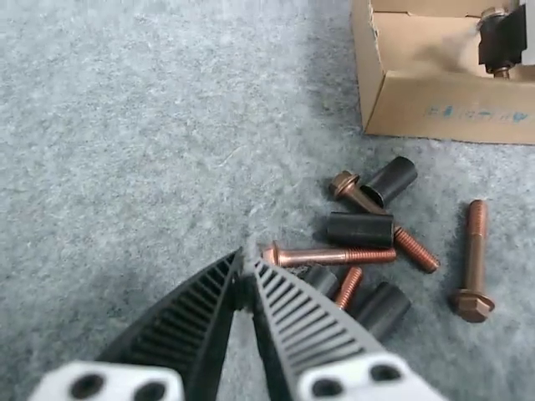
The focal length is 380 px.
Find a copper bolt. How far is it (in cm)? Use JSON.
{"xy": [285, 258], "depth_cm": 19.7}
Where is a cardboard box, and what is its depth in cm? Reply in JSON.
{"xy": [424, 87], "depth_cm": 22.1}
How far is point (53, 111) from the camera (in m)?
0.265
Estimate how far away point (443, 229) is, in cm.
21.9
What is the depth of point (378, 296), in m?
0.185
